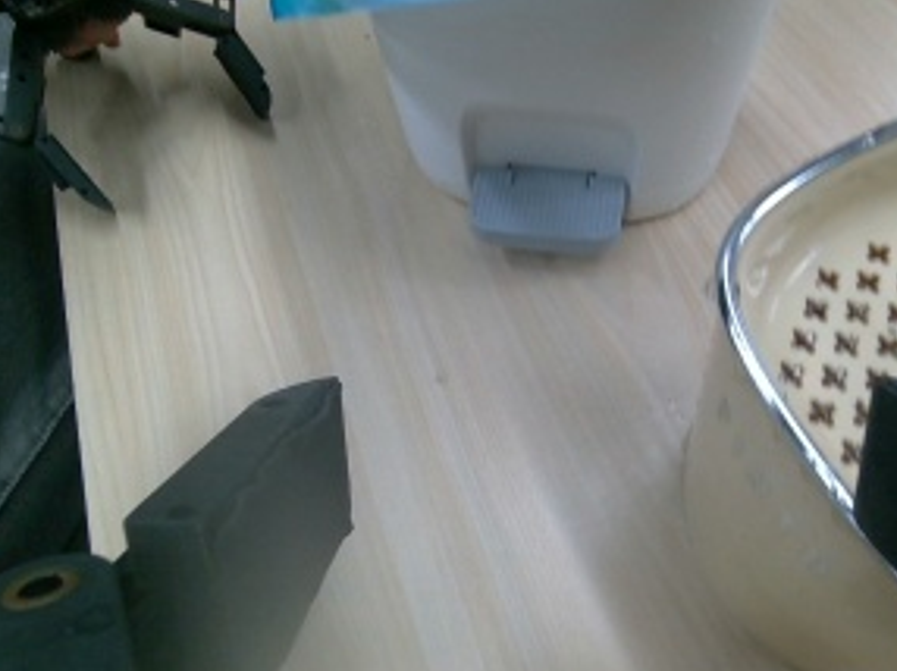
The span of the grey foot pedal near (544, 208) along its longest direction is 2.7 inches.
As far as I can tell, the grey foot pedal near (544, 208) is 11.8 inches from the camera.
